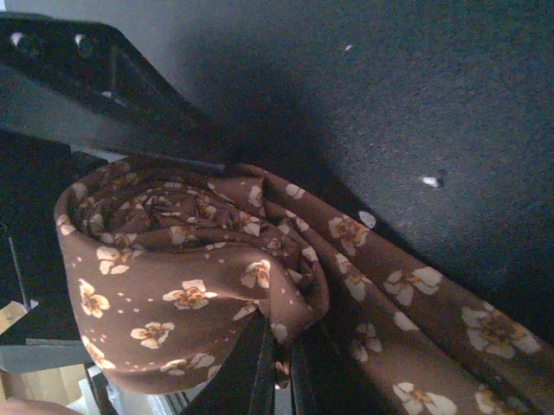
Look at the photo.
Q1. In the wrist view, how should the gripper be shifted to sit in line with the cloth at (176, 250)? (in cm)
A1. 2.5 centimeters left and 2.9 centimeters up

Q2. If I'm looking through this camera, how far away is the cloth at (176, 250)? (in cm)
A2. about 7.9 centimeters

